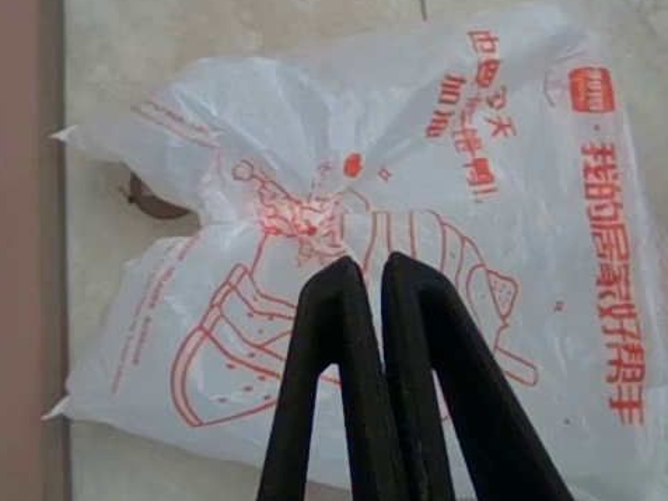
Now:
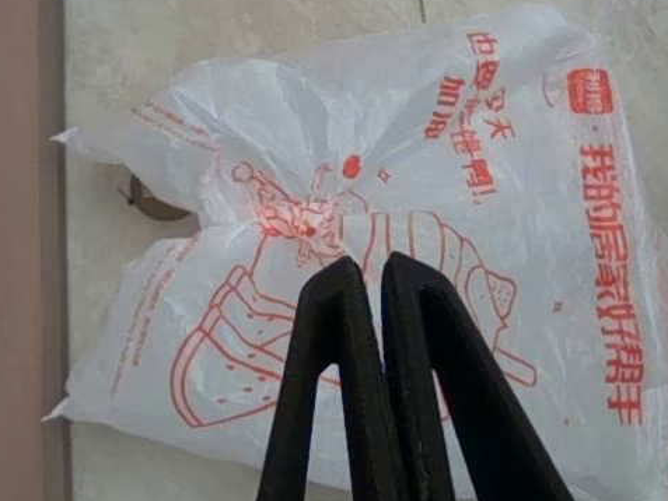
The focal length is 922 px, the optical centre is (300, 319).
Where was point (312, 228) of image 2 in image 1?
[313, 227]
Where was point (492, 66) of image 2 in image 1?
[493, 64]
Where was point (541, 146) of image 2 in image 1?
[542, 144]
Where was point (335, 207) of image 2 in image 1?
[336, 206]
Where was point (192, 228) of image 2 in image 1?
[192, 227]
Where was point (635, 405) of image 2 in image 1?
[636, 404]
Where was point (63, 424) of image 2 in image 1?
[63, 423]
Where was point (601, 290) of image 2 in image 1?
[602, 289]
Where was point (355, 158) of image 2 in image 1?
[356, 157]
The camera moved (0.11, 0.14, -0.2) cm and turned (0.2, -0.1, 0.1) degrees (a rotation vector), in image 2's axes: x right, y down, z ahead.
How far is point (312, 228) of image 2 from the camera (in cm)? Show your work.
In image 1: (313, 227)
Lens distortion: small
With the camera's turn undone = (313, 227) rotated by (-0.2, 0.1, -0.1) degrees = (314, 230)
Parallax in x = 314 - 312 = 2 px, too small to triangulate
Estimated depth ≈ 59.6 cm
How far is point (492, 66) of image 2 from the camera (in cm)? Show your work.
In image 1: (493, 64)
Lens distortion: small
With the camera's turn undone = (493, 64) rotated by (-0.2, 0.1, -0.1) degrees = (494, 67)
Parallax in x = 494 - 492 = 2 px, too small to triangulate
Estimated depth ≈ 65.3 cm
